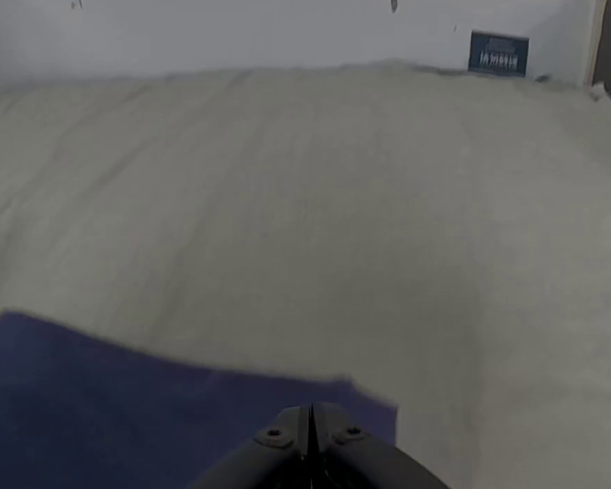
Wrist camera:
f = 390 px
Q: farther from camera: pixel [546, 424] than pixel [464, 137]?
A: Nope
Q: Determine whether pixel [287, 50] is positioned at a distance of less than 600 millimeters from the camera.
A: Nope
Q: How far off is pixel [371, 376] from whoever took this picture? A rough figure will do. Reply in plain English.
A: The depth is 209 millimeters.
Q: Please tell me the depth of pixel [494, 355] as seen from the camera. A rough figure will do. Reply in plain English.
A: 213 millimeters.
Q: Tell me the distance between pixel [546, 424] and pixel [371, 376]. A rough figure will do. Reply in plain English.
A: About 102 millimeters, straight-line.
Q: How far are pixel [253, 155] and pixel [494, 355] from each other? A rough figure will do. Reply in plain English.
A: Just about 329 millimeters.
Q: whats closer to the camera pixel [96, 230] or pixel [253, 155]
Reply in plain English.
A: Pixel [96, 230] is closer to the camera.
Q: I want to know how far pixel [464, 137] is from pixel [96, 230]. A rough figure will do. Reply in plain English.
A: My estimate is 438 millimeters.
